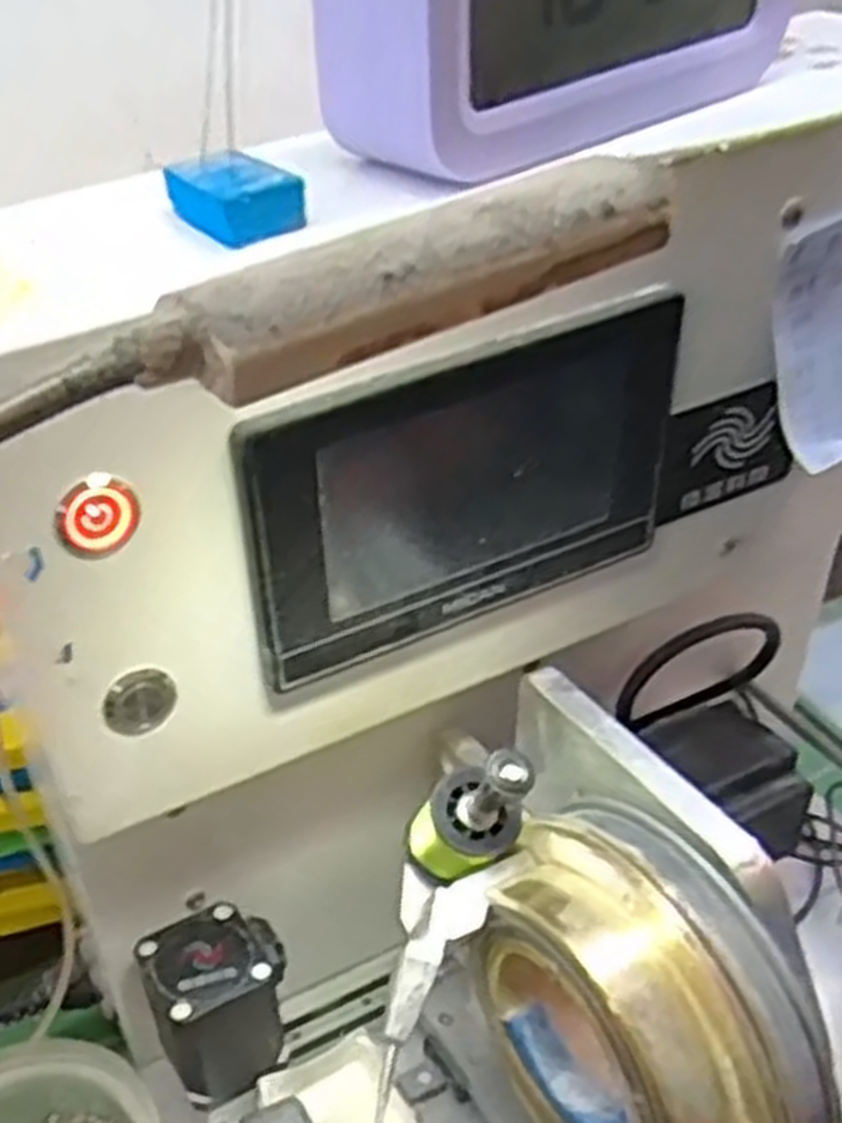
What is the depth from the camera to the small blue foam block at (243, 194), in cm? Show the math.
Edge pixels: (167, 196), (305, 196)
Actual span parallel to the image plane ~ 3.5 cm
Span in the image = 305 - 167 = 138 px
Focal length ~ 1100 px
Distance from the camera = focal length * actual span / span in the image = 1100 * 3.5 / 138 = 27.9 cm
